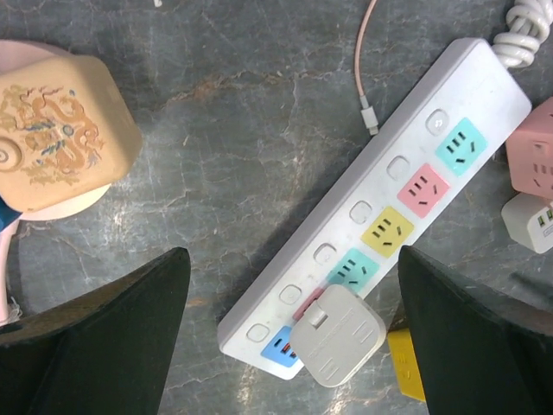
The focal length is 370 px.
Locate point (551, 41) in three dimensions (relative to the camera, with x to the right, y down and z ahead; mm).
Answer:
(221, -133, 286)

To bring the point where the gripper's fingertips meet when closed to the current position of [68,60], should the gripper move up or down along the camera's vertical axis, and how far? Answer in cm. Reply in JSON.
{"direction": "up", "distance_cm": 7.9}

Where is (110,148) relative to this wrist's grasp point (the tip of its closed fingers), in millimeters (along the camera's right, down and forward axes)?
(-80, -45, 20)

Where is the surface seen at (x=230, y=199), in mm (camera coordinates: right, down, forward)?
(-34, -6, 282)

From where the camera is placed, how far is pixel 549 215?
31.5 cm

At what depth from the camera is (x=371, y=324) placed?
0.260 m

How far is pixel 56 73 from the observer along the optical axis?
0.154 m

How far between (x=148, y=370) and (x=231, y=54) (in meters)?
0.200

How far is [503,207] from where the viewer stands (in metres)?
0.338

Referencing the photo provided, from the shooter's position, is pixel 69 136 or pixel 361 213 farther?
pixel 361 213

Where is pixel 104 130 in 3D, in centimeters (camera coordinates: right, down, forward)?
(-7.4, -3.4, 16.6)

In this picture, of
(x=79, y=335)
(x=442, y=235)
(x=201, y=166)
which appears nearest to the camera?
(x=79, y=335)

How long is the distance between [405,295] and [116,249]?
218 mm

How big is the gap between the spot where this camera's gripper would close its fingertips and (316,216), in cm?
13.6

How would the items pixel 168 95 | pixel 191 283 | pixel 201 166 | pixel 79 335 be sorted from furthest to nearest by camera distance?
pixel 191 283, pixel 201 166, pixel 168 95, pixel 79 335

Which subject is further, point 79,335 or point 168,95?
point 168,95

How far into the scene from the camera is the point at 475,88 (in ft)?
0.834

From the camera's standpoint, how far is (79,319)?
3.21 inches

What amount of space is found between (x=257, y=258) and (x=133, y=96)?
5.89 inches

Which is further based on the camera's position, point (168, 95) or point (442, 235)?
point (442, 235)

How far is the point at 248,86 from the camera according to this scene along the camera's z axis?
0.255 m

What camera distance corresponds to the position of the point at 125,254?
0.926 feet

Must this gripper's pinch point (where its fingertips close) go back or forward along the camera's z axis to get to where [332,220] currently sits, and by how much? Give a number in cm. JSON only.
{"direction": "forward", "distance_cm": 12.3}

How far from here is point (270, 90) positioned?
0.258 meters

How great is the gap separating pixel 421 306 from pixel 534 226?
26.6 cm

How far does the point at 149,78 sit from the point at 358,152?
15.6 centimetres

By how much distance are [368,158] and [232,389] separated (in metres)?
0.249
